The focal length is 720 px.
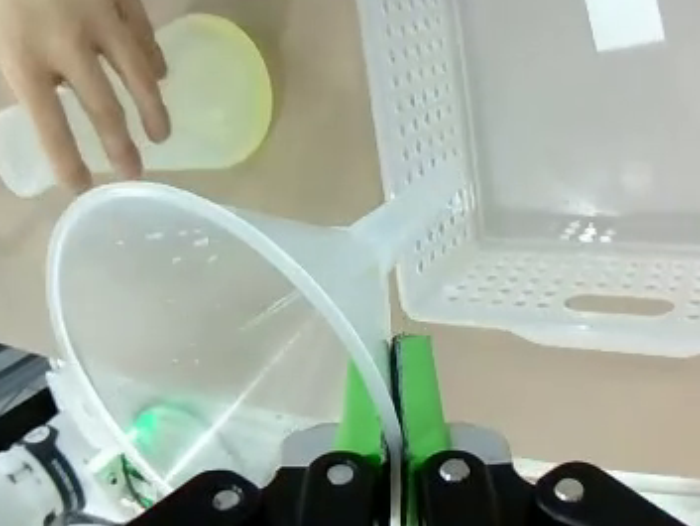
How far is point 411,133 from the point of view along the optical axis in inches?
13.61

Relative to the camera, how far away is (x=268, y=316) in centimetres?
18.4

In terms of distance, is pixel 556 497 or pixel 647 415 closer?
pixel 556 497

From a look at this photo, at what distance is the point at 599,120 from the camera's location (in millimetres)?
349

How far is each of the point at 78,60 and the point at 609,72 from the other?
0.266 meters

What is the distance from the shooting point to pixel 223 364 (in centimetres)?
18.3

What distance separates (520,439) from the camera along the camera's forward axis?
0.451 metres

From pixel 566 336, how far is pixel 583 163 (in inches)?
3.91

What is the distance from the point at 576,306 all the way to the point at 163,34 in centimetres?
32.8

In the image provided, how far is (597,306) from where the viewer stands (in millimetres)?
339

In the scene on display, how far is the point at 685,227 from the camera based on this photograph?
34.4cm

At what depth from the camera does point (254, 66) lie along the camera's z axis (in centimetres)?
44.1

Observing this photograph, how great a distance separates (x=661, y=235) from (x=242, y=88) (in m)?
0.276

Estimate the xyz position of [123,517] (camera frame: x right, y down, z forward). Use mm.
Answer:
(-323, 369, 954)

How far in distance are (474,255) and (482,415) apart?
0.396 ft

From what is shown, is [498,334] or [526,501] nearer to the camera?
[526,501]

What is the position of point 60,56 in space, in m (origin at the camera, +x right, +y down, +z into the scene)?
(-0.142, -0.098, 0.318)

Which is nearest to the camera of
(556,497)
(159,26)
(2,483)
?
(556,497)

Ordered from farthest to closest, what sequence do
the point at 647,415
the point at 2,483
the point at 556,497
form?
the point at 2,483
the point at 647,415
the point at 556,497

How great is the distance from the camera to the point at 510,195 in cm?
39.2

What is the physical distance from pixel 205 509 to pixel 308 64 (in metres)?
0.368

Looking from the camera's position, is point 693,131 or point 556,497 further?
point 693,131

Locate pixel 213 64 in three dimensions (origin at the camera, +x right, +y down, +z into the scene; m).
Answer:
(-0.092, -0.132, 0.460)
